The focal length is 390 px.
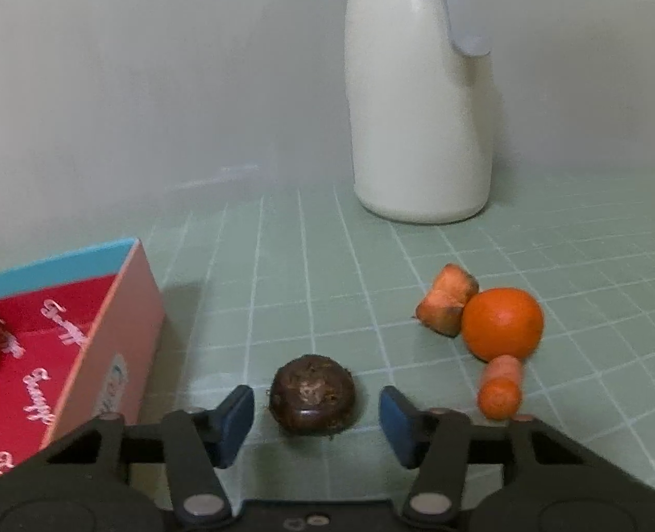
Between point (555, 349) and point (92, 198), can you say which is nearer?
point (555, 349)

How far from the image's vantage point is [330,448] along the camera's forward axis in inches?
5.90

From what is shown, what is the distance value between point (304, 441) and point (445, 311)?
0.305 feet

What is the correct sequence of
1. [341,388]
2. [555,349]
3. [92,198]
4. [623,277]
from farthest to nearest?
1. [92,198]
2. [623,277]
3. [555,349]
4. [341,388]

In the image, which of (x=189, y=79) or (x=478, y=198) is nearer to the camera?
(x=478, y=198)

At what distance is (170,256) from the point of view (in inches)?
12.61

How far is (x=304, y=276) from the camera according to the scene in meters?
0.270

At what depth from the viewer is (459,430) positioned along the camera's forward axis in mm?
85

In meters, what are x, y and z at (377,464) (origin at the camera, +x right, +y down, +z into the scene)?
(0.021, 0.080, 0.141)

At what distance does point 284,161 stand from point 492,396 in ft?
1.162

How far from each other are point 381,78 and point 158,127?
26.9 centimetres

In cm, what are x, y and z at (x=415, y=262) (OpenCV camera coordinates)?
(6.2, -0.3, 27.0)

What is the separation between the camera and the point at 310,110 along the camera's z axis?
405mm

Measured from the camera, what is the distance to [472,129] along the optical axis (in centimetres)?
27.6

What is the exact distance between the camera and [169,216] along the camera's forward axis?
411 mm

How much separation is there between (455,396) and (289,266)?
6.16 inches

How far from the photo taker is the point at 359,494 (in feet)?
0.426

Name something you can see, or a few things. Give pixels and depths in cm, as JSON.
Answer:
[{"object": "red open box", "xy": [22, 360], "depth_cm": 20.6}, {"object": "grey handle", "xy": [466, 12], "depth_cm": 19.1}, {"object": "dark brown round fruit", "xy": [313, 401], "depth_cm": 14.7}]
